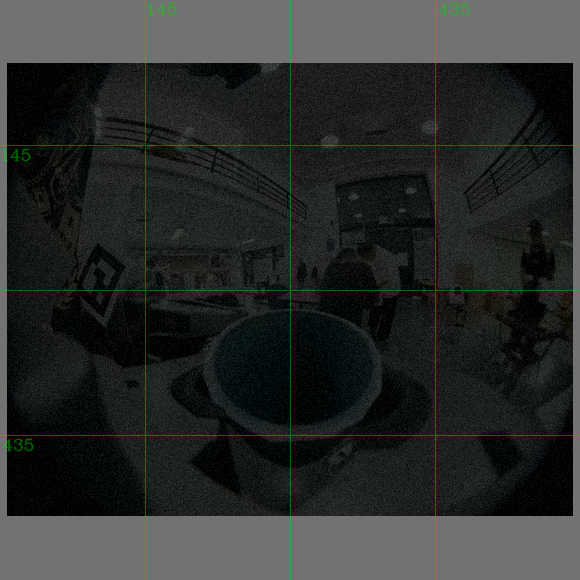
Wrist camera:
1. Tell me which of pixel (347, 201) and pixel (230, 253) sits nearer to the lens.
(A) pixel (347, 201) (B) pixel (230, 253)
B
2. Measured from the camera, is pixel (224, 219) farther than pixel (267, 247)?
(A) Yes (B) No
B
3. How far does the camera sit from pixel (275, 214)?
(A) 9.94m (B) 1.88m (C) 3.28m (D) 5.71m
C
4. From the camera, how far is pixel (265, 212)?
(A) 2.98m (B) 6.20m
A
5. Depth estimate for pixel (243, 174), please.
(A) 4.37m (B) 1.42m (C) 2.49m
C
